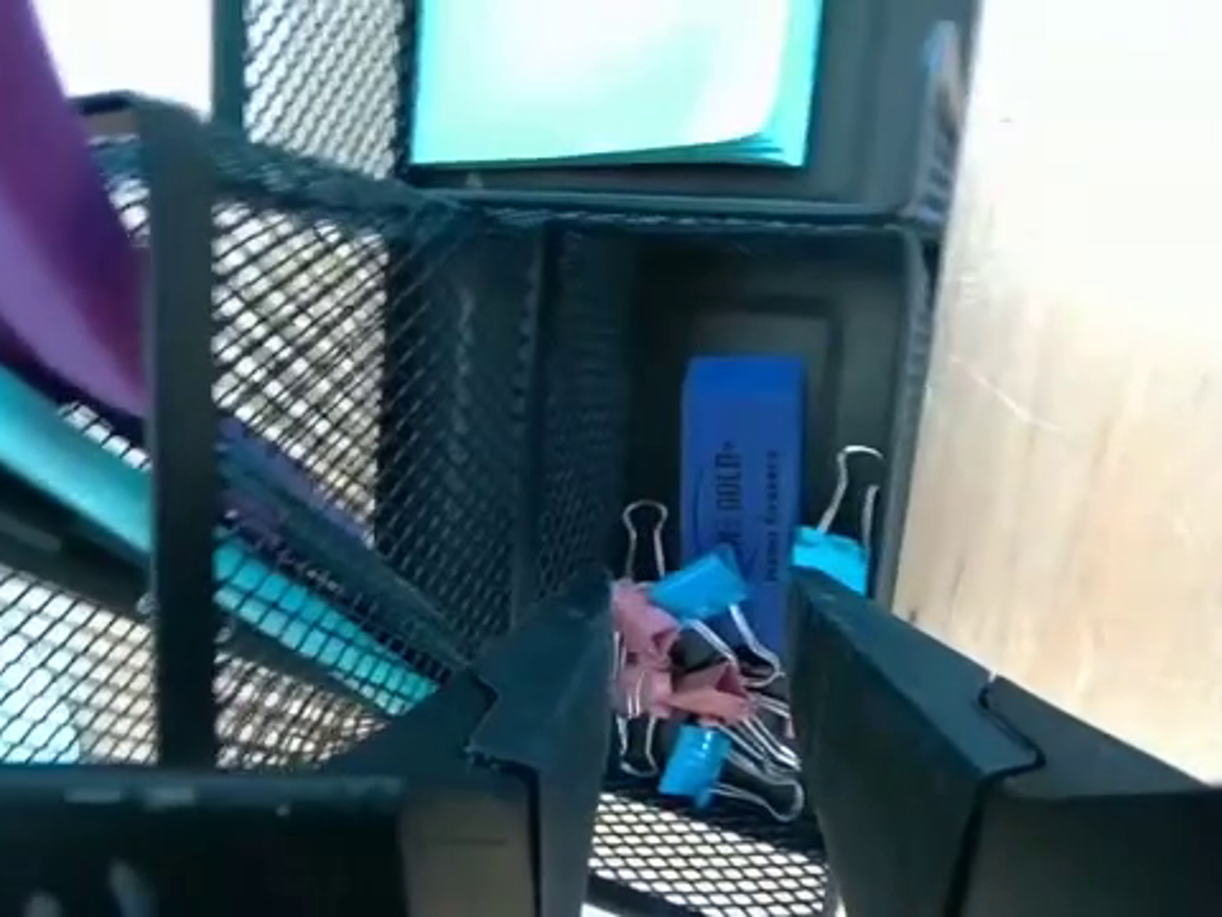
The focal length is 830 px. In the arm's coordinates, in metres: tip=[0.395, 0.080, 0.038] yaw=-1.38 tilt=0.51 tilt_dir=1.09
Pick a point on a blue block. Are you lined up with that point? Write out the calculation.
Blue block: at (744, 472)
Going straight down, the gripper lands at: (758, 564)
Offset right in the image ≈ -0.002 m
Offset up in the image ≈ 0.017 m
Image right, in the arm's axes = (cos(yaw), sin(yaw)) = (cos(-1.38), sin(-1.38)) = (0.190, -0.982)
Image up, in the arm's axes = (-sin(yaw), cos(yaw)) = (0.982, 0.190)
Move = offset right × image right + offset up × image up = -0.002 × (0.190, -0.982) + 0.017 × (0.982, 0.190) = (0.016, 0.005) m
Target = tip + move = (0.395, 0.080) + (0.016, 0.005) = (0.411, 0.085) m
Length of the move = √(0.016² + 0.005²) = 0.017 m
Lined up (within 0.02 m)? 0.017 < 0.02, so yes
